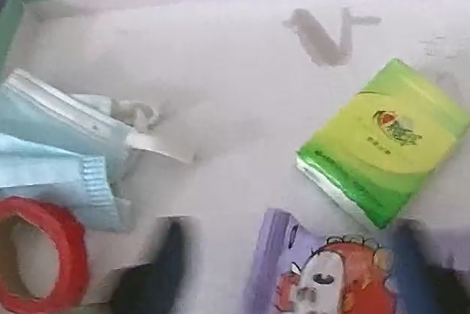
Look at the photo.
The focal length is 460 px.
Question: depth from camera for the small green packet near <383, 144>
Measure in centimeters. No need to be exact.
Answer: Approximately 18 centimeters.

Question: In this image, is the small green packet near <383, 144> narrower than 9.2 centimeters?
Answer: Yep.

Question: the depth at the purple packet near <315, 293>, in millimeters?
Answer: Approximately 151 millimeters.

